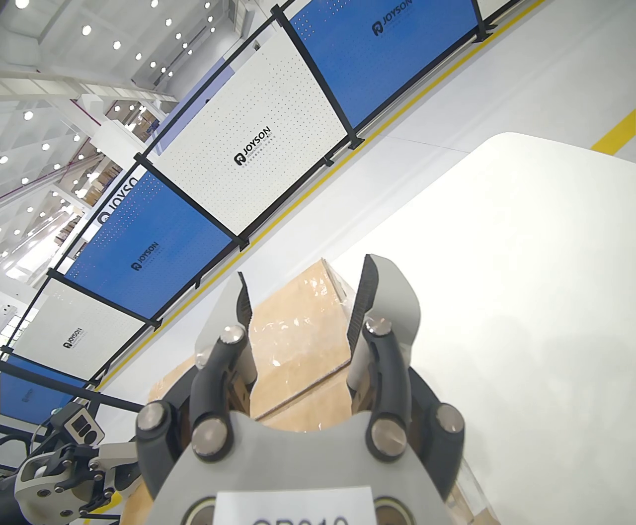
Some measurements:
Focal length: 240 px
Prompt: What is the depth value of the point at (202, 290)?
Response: Roughly 8 feet.

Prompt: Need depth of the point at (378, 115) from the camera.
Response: Roughly 7 feet.

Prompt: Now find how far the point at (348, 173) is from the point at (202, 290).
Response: Roughly 6 feet.

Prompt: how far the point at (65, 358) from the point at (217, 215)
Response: Roughly 8 feet.

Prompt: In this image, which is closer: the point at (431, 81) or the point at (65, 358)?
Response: The point at (431, 81).

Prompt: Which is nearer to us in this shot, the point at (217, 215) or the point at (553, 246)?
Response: The point at (553, 246).

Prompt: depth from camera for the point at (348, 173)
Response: Roughly 7 feet.

